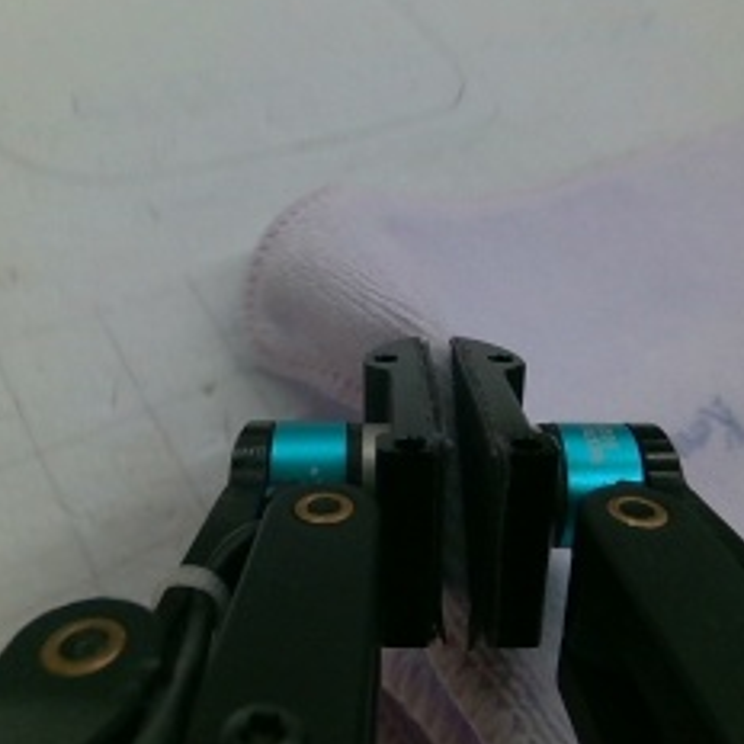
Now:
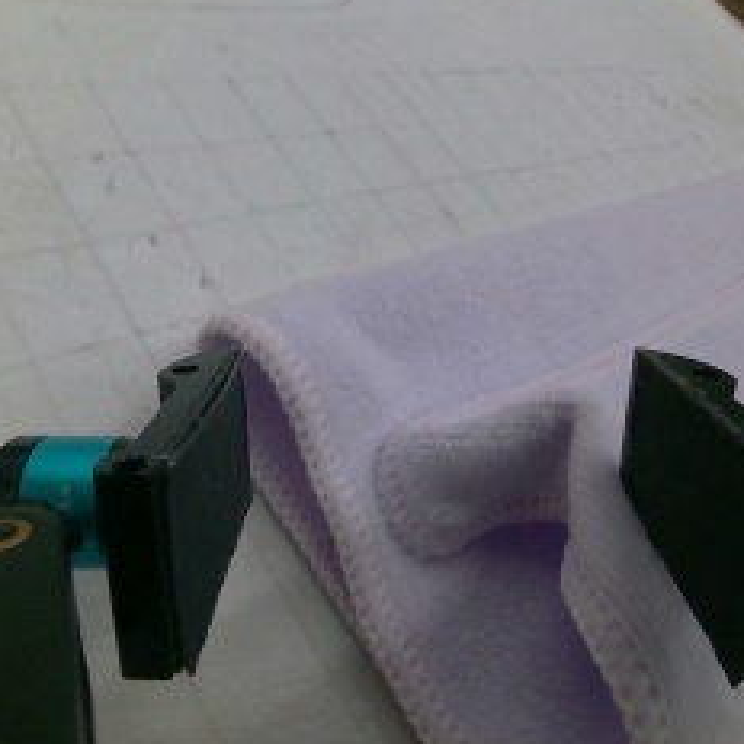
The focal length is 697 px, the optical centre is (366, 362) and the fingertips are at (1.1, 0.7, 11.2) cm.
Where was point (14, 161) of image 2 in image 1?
[117, 417]
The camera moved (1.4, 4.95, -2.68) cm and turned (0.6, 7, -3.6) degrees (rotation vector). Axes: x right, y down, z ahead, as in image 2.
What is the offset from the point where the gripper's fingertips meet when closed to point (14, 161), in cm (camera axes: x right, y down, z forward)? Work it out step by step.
Same point in image 1: (117, 417)
Lens distortion: small
With the camera's turn undone = (117, 417) rotated by (-0.6, -7, 3.6) degrees = (12, 408)
Disparity in y = 408 - 161 = 247 px
Pixels from centre = 408 - 362 = 46 px
Depth = (focal length * move down - pixels from centre * move ahead) / disparity = (697 * 4.95 - 46 * (-2.68)) / 247 = (3450.15 - (-123.28)) / 247 = 3573.43 / 247 = 14.5 cm
Right of the camera = (x - centre x) * depth / focal length = (14 - 366) * 14.5 / 697 = -7.3 cm
Down from the camera = (y - centre y) * depth / focal length = (161 - 362) * 14.5 / 697 = -4.2 cm
Offset = (right, down, depth) - fingertips = (-7.3, -4.2, 14.5) - (1.1, 0.7, 11.2) = (-8.4, -4.9, 3.3) cm
If I closed now, would that point be between the fingertips? no
